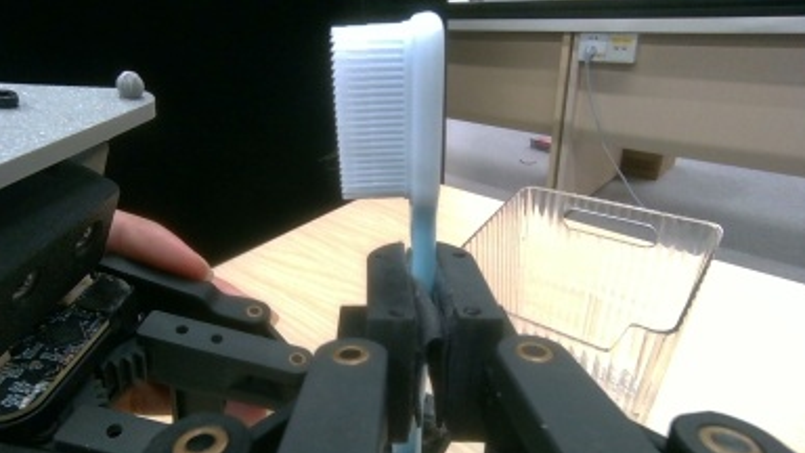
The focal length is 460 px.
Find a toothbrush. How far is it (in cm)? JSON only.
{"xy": [388, 57], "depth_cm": 7.9}
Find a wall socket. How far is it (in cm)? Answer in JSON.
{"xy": [615, 45], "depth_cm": 139.2}
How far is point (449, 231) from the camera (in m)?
0.495
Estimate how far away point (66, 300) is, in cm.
12.3
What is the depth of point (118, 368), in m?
0.121
